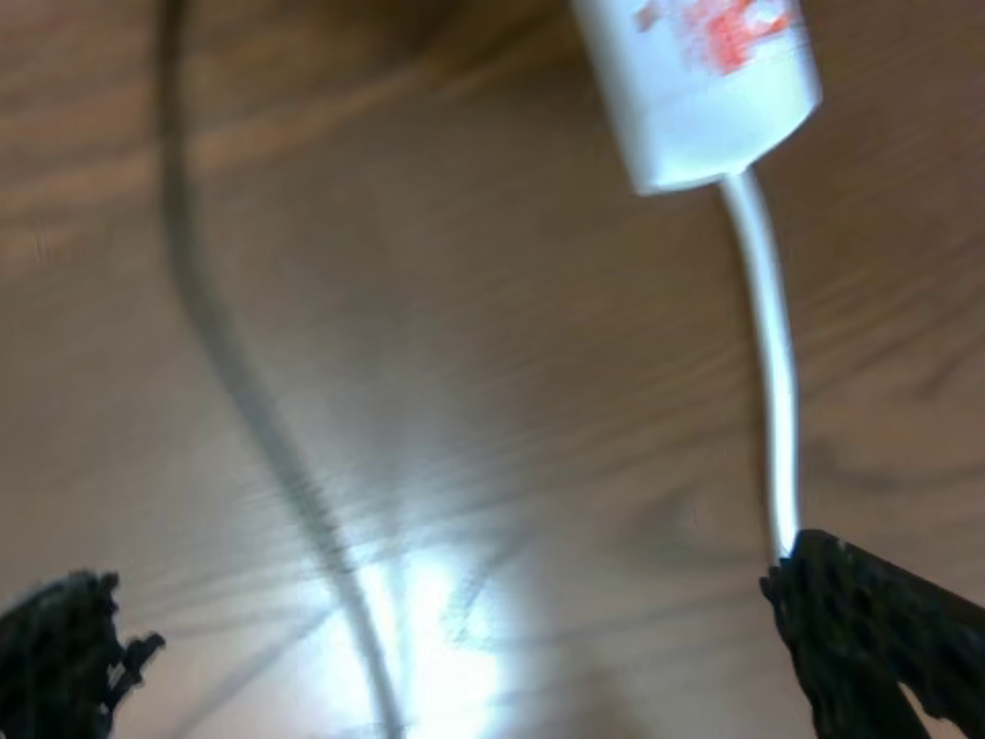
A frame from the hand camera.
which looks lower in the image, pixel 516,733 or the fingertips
pixel 516,733

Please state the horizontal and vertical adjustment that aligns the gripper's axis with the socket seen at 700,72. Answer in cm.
right 9.5 / up 6.9

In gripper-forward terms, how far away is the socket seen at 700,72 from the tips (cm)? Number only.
17.9

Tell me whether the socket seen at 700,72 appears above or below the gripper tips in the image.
above

